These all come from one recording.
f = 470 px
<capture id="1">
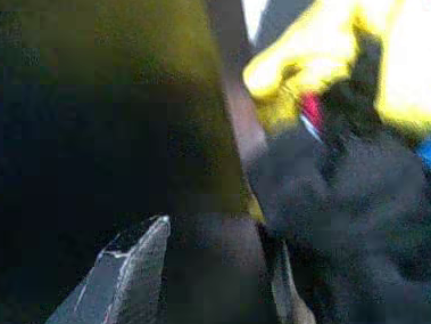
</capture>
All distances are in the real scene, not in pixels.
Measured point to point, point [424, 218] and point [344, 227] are 0.039 metres apart.
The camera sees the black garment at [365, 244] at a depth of 0.201 metres.
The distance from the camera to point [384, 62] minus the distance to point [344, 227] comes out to 0.044 metres.
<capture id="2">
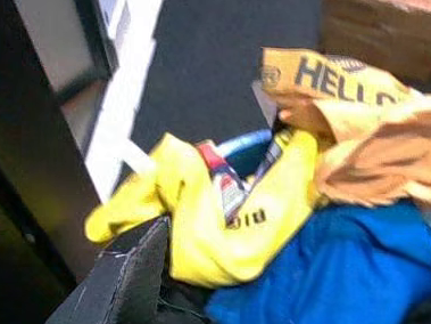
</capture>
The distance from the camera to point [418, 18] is 1.010 metres.
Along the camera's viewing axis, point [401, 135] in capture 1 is 0.243 metres out.
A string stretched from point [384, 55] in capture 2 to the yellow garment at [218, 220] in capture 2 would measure 0.942 metres.
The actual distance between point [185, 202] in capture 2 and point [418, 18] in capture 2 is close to 0.910 metres.
